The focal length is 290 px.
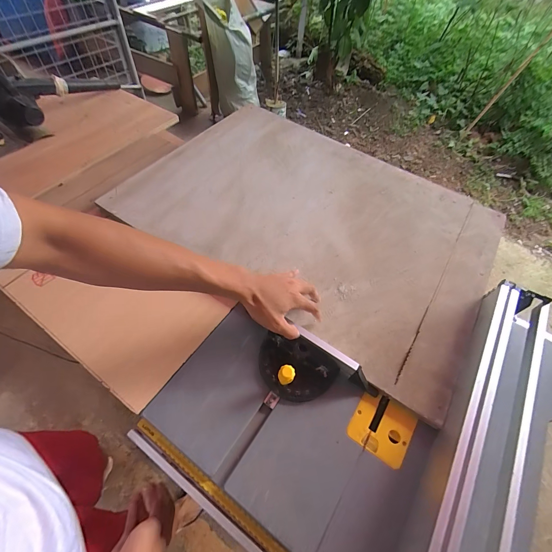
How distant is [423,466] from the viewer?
0.456m

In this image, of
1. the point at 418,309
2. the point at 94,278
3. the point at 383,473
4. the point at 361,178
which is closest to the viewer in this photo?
the point at 94,278

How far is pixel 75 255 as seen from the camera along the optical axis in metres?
0.329

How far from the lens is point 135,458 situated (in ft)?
3.835

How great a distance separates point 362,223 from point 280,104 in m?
2.146

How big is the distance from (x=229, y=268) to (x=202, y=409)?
0.246 meters

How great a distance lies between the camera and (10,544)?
348 mm

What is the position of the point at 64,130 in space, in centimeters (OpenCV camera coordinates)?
(-70.5, -48.4, 97.5)

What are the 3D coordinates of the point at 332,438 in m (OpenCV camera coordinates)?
(0.093, 0.264, 0.475)

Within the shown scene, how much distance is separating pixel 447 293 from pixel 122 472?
51.37 inches

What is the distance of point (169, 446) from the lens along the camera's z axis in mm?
466

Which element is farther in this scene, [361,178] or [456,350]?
[361,178]

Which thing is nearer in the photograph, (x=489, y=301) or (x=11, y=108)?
(x=489, y=301)

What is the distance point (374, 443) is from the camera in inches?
18.70

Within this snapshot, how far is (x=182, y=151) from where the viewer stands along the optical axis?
0.835m

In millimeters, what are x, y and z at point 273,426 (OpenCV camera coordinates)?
(-4, 248, 481)

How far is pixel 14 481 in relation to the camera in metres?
0.388

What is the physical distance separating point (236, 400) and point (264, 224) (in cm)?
39.0

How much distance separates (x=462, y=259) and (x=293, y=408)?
510 millimetres

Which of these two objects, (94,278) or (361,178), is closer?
(94,278)

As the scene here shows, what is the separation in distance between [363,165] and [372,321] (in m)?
0.511

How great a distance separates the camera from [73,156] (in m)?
0.875

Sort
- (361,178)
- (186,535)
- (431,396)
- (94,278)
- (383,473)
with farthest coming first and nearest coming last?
(186,535) → (361,178) → (431,396) → (383,473) → (94,278)
